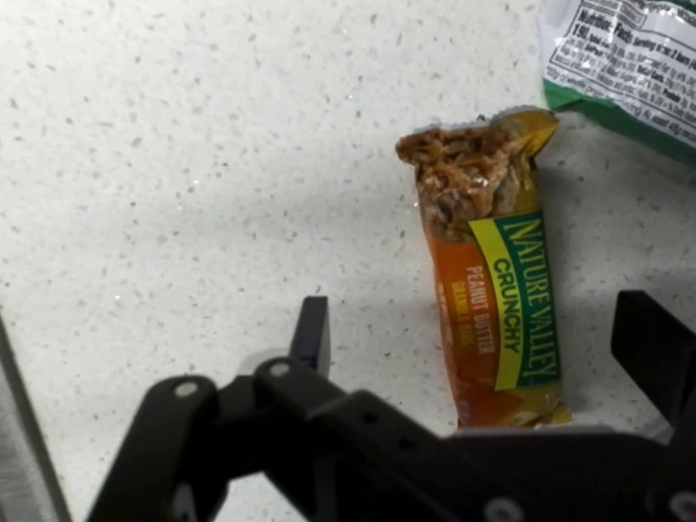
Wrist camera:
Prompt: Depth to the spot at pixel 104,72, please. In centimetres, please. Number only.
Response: 19

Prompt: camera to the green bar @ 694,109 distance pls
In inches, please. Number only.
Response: 6

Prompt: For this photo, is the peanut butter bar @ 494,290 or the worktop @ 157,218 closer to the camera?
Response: peanut butter bar

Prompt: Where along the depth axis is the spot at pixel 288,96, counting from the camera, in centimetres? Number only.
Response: 19

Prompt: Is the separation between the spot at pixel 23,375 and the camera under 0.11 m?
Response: No

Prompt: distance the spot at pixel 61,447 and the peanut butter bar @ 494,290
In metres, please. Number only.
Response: 0.20

